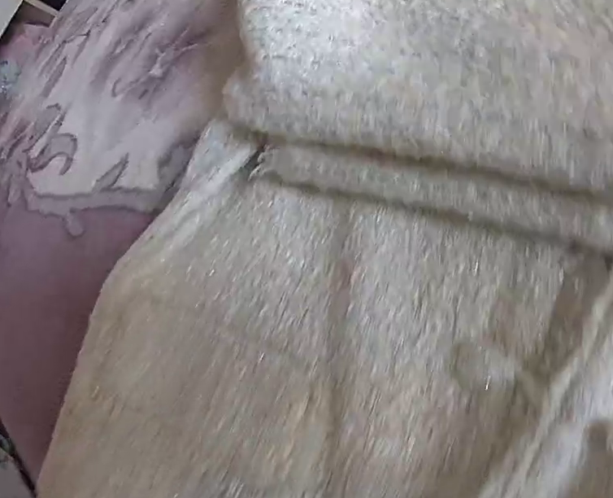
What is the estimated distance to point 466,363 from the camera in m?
0.165

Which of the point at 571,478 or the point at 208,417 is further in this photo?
the point at 208,417

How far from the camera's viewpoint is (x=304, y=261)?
218 millimetres

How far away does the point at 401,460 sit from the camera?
163mm

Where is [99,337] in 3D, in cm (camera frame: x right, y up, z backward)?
(-11.7, -4.4, -26.3)

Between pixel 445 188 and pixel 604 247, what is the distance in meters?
0.063

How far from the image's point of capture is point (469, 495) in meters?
0.145

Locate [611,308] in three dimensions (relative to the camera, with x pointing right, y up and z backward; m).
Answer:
(0.099, -0.015, -0.141)

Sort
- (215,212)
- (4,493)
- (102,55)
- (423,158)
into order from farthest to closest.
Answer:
1. (4,493)
2. (102,55)
3. (215,212)
4. (423,158)

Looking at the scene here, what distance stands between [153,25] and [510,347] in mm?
439

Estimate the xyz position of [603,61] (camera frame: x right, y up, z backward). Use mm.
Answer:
(101, 75, -149)

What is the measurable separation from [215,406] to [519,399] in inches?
5.14

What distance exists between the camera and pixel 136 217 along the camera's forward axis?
12.94 inches

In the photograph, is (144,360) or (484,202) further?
(144,360)

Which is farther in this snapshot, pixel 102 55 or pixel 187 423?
pixel 102 55

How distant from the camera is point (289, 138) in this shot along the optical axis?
9.13 inches

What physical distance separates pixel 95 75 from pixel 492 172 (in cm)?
46.0

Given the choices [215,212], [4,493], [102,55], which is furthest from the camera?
[4,493]

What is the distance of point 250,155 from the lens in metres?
0.257

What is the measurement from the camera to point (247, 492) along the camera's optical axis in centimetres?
18.9

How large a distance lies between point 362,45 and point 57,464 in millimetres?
272

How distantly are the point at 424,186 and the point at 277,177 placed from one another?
81 millimetres

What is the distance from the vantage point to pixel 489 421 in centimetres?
15.2
